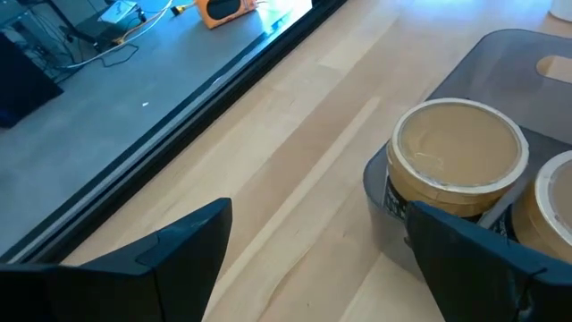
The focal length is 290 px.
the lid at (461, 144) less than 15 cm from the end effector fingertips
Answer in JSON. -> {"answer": true}
